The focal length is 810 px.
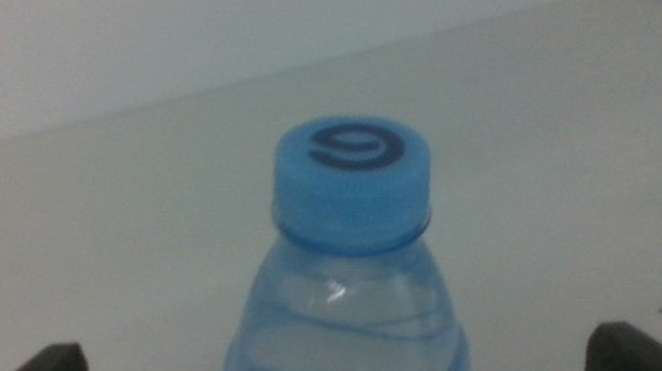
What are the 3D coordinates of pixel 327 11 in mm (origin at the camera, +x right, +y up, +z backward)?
(-3, 137, -638)

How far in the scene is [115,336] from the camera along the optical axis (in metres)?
0.372

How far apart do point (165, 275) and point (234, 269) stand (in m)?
0.035

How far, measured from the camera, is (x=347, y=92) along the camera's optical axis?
2.060 ft

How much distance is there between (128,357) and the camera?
1.181ft

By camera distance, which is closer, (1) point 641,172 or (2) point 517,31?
(1) point 641,172

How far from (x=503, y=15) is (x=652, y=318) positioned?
431 mm

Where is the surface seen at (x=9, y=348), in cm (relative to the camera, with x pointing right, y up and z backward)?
(-14.4, -7.3, -36.5)

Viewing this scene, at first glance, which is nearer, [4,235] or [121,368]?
[121,368]

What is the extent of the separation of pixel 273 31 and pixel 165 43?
0.286 ft

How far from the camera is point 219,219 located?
465 millimetres

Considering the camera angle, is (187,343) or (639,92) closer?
(187,343)

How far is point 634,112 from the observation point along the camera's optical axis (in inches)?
23.13

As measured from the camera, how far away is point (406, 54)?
27.52 inches

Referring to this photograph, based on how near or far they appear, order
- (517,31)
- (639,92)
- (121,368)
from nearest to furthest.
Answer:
(121,368)
(639,92)
(517,31)

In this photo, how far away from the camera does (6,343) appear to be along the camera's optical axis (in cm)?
36.8

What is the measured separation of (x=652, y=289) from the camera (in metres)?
0.399

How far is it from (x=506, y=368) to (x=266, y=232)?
16.0 cm

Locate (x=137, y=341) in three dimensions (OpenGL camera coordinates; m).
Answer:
(-0.088, -0.071, -0.369)

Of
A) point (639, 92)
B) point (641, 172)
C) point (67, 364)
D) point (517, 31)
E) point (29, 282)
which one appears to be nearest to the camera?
point (67, 364)

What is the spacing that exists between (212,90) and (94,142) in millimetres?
104

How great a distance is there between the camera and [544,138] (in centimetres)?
55.2
